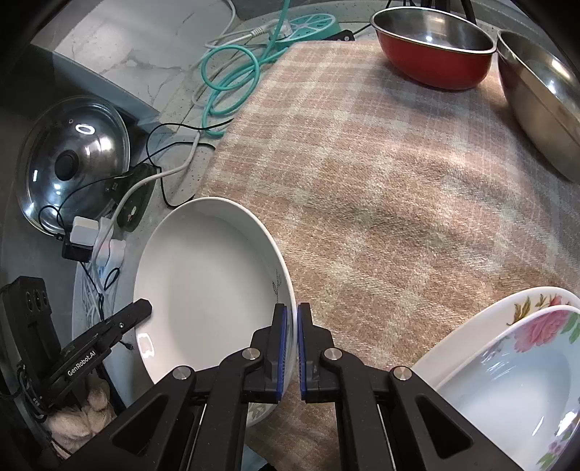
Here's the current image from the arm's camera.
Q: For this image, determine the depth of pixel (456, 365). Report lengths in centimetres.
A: ~7.9 centimetres
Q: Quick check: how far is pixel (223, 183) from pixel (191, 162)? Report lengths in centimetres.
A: ~13.7 centimetres
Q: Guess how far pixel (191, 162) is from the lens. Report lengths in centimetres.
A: ~28.2 centimetres
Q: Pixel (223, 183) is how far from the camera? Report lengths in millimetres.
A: ~194 millimetres
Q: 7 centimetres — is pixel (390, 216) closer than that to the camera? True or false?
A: false
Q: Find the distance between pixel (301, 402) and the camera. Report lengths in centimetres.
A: ~13.4 centimetres
